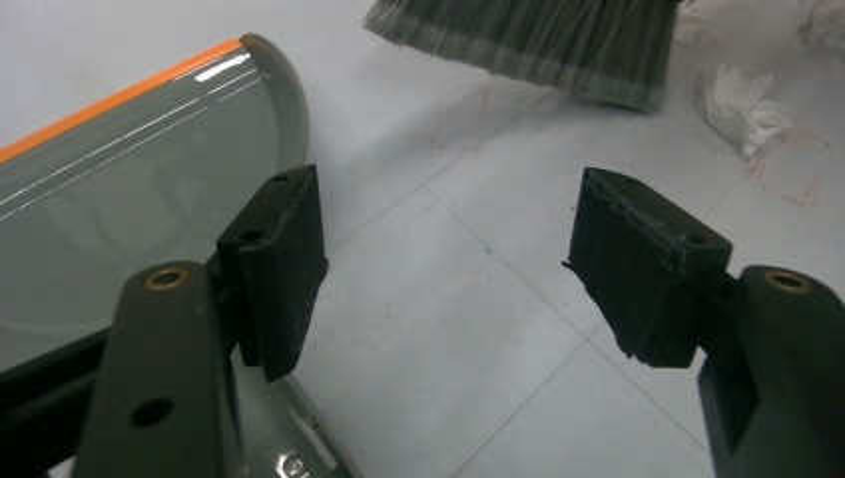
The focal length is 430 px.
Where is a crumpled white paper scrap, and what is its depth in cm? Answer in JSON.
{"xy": [744, 104], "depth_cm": 19.7}
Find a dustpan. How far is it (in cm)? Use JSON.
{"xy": [122, 180], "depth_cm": 19.5}
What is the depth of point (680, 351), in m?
0.081
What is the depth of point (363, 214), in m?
0.186
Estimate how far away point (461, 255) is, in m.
0.176
